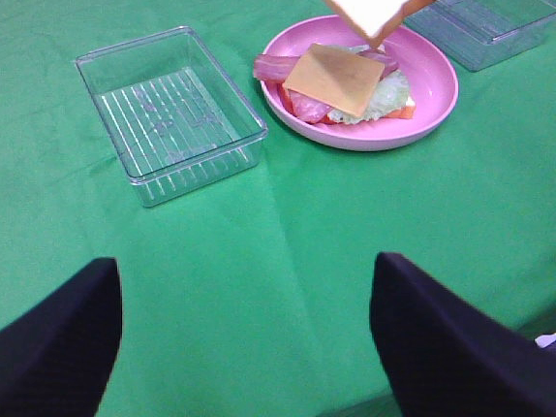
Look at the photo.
Ignore everything else; how wide is the yellow cheese square at (339,78)? (in centimetres) Answer in JSON.
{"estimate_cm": 8.4}
Guess how far the yellow cheese square at (339,78) is from the lens. (in centimetres) Answer in JSON.
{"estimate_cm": 49.0}
